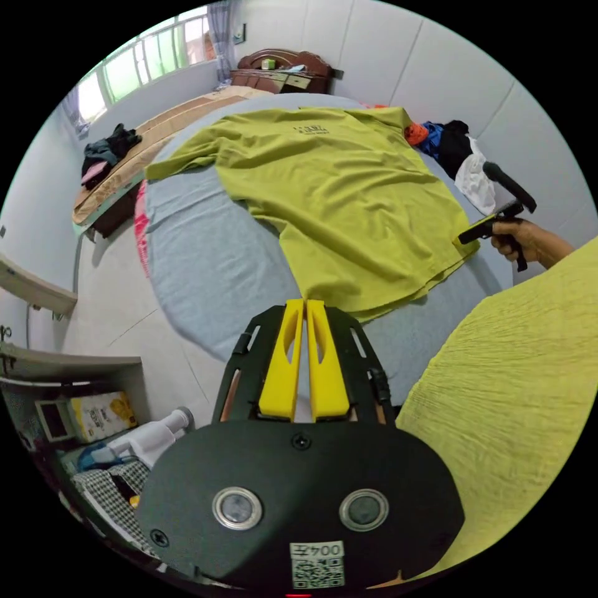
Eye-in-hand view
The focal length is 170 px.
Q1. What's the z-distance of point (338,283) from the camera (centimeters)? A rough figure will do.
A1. approx. 27 centimeters

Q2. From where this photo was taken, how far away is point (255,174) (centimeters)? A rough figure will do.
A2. approx. 32 centimeters

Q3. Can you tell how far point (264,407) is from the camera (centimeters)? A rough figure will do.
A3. approx. 6 centimeters

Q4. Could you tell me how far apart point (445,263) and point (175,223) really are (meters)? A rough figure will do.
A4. approx. 0.59 meters

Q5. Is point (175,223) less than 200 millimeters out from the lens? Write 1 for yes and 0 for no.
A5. 0

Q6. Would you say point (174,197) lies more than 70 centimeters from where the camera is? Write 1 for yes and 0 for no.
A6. 0

